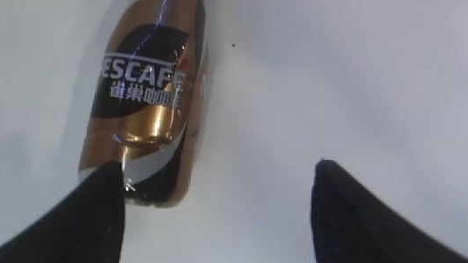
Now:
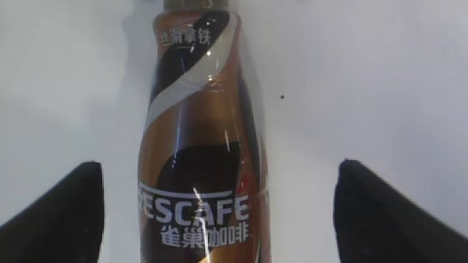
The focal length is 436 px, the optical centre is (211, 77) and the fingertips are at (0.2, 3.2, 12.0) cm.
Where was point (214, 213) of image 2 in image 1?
[156, 76]
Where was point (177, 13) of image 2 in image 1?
out of view
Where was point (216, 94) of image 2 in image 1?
out of view
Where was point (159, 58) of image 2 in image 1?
out of view
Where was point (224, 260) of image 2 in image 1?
[155, 117]
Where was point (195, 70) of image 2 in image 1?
out of view
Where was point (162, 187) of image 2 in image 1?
[121, 51]
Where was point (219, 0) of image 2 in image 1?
out of view
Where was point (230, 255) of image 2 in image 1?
[161, 114]
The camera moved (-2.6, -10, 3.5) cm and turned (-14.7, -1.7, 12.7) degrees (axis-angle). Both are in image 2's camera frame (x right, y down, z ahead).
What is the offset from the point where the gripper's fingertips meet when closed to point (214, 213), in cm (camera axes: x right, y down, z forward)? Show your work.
Match in image 1: (156, 76)
Lens distortion: small
With the camera's turn undone = (156, 76) rotated by (14.7, 1.7, -12.7) degrees = (156, -26)
Parallax in y = -26 - 213 = -239 px
Pixels from centre = -26 - 77 = -103 px
Depth = (focal length * move down - pixels from centre * move ahead) / parallax = (436 * (-10) - (-103) * 3.5) / (-239) = (-4360 - (-360.5)) / (-239) = -3999.5 / (-239) = 16.7 cm
Right of the camera = (x - centre x) * depth / focal length = (214 - 211) * 16.7 / 436 = 0.1 cm
Down from the camera = (y - centre y) * depth / focal length = (213 - 77) * 16.7 / 436 = 5.2 cm
Offset = (right, down, depth) - fingertips = (0.1, 5.2, 16.7) - (0.2, 3.2, 12.0) = (-0.1, 2.0, 4.7) cm
If I closed now, would that point be between the fingertips? no
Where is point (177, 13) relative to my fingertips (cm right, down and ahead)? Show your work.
Match in image 1: out of view, so can't triangulate
Estimated depth ≈ 17.4 cm
Right of the camera = (x - centre x) * depth / focal length = (177 - 211) * 17.4 / 436 = -1.4 cm
Down from the camera = (y - centre y) * depth / focal length = (13 - 77) * 17.4 / 436 = -2.6 cm
Offset = (right, down, depth) - fingertips = (-1.4, -2.6, 17.4) - (0.2, 3.2, 12.0) = (-1.6, -5.8, 5.4) cm
If I closed now, would that point be between the fingertips? no
